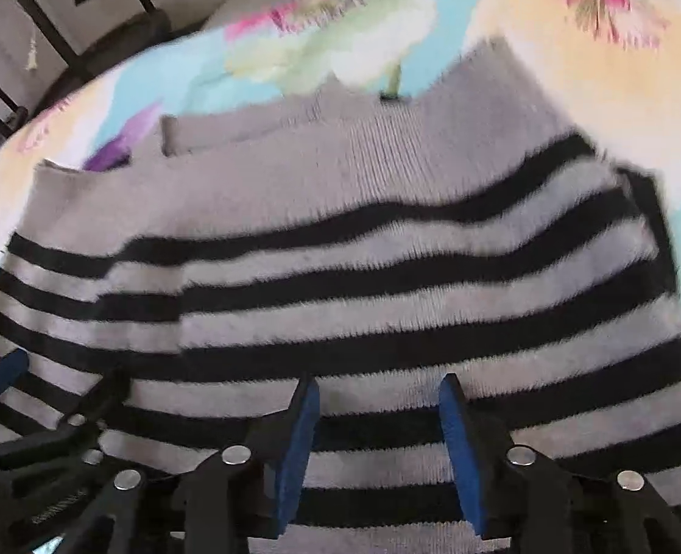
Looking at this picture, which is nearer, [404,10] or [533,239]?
[533,239]

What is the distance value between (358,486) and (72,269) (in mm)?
203

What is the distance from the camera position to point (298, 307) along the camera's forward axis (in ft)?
0.468

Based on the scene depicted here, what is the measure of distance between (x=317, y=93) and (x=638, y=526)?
8.32 inches

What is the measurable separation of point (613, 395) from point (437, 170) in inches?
4.55

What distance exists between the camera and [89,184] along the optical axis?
209mm

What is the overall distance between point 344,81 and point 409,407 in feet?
0.527

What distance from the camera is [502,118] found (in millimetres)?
130

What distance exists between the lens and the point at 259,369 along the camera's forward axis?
5.40 inches

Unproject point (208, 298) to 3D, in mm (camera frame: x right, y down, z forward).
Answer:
(-56, 9, 153)

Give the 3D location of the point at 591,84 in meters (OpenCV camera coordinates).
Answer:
(0.132, -0.107, 0.149)

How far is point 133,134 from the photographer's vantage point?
0.219m

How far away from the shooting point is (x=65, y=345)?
170mm

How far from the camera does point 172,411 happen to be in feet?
0.463

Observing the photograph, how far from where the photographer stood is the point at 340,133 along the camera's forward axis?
0.552ft

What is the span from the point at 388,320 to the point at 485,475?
0.071m

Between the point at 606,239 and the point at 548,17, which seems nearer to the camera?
the point at 606,239

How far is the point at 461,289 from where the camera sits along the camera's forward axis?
0.431ft

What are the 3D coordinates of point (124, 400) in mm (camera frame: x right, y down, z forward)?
(-103, 56, 148)

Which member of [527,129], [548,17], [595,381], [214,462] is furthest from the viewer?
[548,17]

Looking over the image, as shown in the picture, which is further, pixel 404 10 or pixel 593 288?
pixel 404 10

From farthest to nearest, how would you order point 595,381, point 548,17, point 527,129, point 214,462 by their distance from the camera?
point 548,17 > point 527,129 > point 595,381 > point 214,462

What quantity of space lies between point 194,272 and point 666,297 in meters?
0.192
